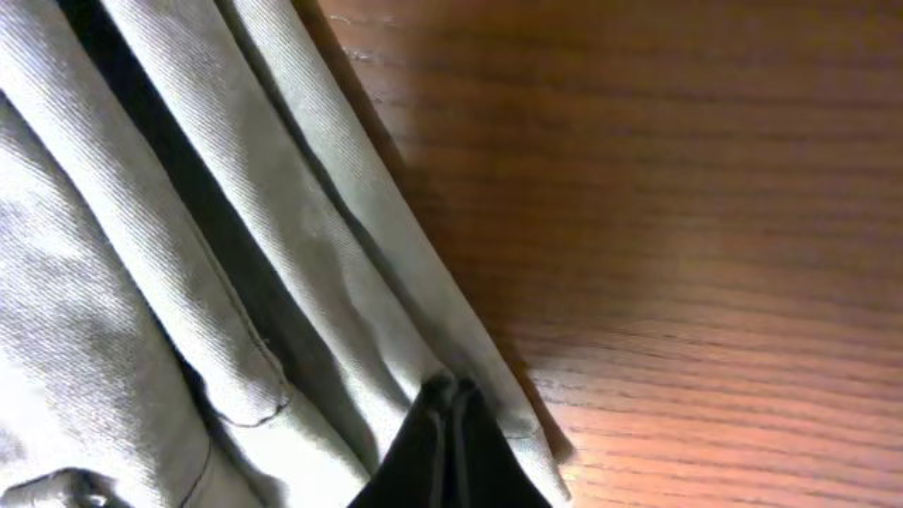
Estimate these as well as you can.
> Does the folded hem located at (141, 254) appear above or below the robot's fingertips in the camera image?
above
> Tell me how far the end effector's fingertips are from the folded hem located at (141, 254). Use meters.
0.063
